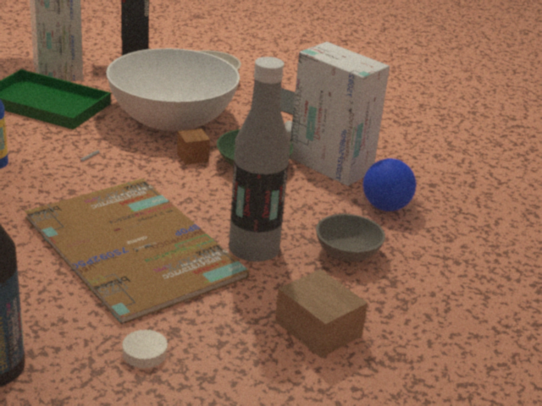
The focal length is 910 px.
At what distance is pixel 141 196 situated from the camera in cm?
112.1

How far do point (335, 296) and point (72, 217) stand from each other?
342 millimetres

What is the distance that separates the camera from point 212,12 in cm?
173.3

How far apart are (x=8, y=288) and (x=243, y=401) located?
0.236m

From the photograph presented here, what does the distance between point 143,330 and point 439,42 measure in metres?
0.995

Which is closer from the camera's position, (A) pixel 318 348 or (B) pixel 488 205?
(A) pixel 318 348

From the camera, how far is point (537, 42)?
5.672 ft

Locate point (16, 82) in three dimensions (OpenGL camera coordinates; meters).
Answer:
(-0.388, 0.184, -1.389)

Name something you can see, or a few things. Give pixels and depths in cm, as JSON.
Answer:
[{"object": "bottle", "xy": [260, 169], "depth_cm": 97.5}, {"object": "cube", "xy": [193, 146], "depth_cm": 120.7}]

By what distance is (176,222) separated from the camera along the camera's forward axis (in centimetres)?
107.7

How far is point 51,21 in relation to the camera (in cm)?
135.6

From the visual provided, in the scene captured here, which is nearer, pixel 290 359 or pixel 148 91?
pixel 290 359

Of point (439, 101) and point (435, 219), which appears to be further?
point (439, 101)

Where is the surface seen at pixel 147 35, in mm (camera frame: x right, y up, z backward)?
(-191, 259, -1414)

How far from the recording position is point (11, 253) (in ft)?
2.574

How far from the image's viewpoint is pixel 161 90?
137.3 cm

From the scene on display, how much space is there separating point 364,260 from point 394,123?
37.7 cm

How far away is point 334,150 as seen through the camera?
3.918 ft
